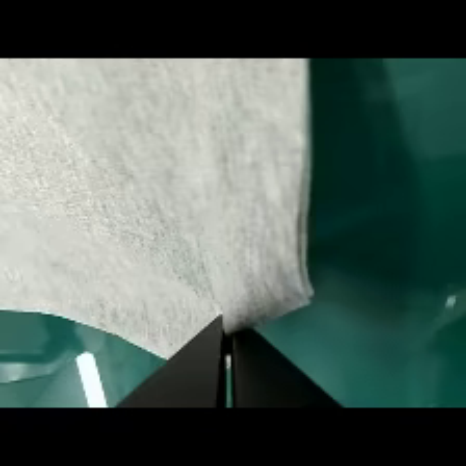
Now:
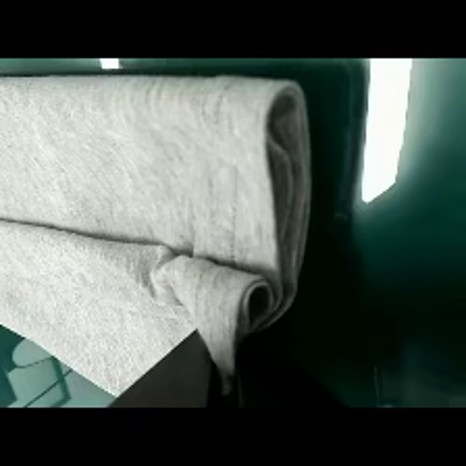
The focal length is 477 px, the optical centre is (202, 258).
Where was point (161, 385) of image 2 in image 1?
on the gripper
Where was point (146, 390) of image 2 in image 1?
on the gripper
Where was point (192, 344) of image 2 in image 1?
on the gripper
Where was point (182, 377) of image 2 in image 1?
on the gripper
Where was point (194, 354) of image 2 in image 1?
on the gripper
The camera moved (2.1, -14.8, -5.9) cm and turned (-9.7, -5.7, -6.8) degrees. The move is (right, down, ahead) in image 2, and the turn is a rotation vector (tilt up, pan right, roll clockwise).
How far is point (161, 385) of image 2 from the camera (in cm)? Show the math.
Match in image 1: it moves with the camera, so can't triangulate
Estimated depth ~ 11.3 cm
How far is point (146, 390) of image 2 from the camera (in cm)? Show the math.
Match in image 1: it moves with the camera, so can't triangulate
Estimated depth ~ 11.1 cm
